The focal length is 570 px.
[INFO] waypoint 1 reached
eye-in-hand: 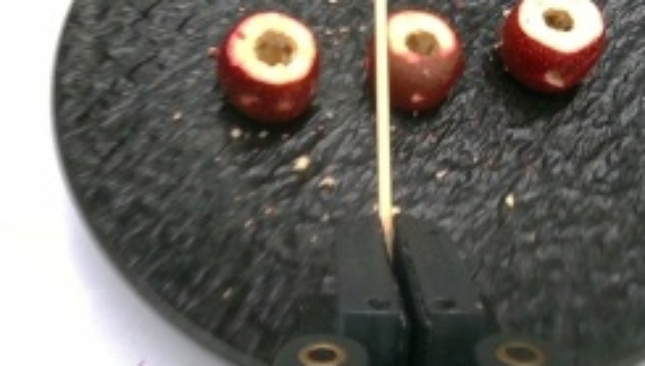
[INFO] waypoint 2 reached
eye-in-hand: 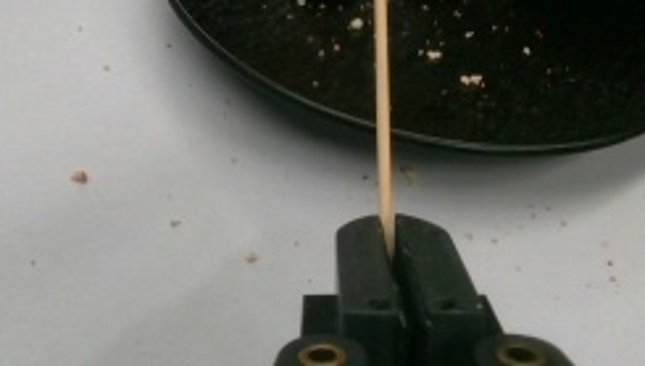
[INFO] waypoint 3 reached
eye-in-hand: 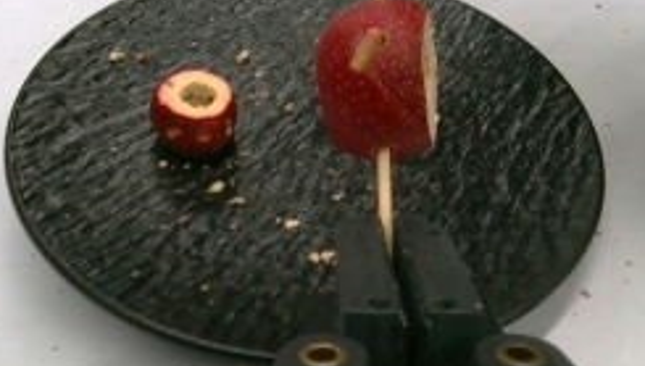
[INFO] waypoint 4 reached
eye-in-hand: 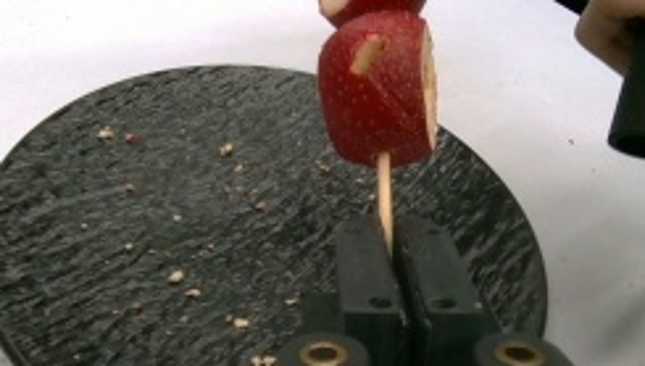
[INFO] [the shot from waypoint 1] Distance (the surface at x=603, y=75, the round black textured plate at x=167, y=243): 0.147 m
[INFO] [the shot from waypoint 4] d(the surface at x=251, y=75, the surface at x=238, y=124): 0.034 m
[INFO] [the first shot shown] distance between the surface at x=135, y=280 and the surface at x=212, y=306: 0.019 m
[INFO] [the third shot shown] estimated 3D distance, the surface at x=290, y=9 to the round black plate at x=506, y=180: 0.131 m
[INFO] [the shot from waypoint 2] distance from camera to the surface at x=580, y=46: 0.212 m
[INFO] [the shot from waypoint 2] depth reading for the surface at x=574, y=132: 0.166 m
